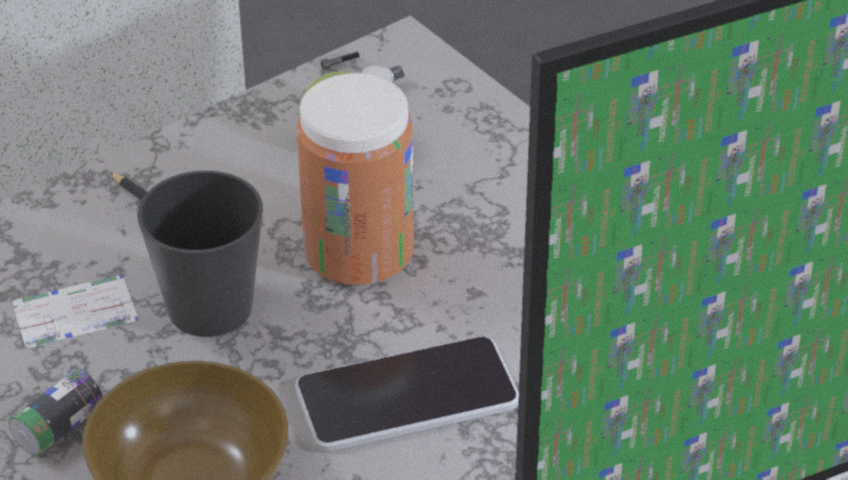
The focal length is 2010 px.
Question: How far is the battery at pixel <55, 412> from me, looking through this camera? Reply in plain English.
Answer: Seen from the camera, the battery at pixel <55, 412> lies at a depth of 1.41 meters.

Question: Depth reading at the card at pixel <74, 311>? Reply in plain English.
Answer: The image puts the card at pixel <74, 311> at a depth of 1.52 meters.

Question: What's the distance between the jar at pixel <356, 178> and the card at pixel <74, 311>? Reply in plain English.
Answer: Going straight from the jar at pixel <356, 178> to the card at pixel <74, 311> covers 0.24 meters.

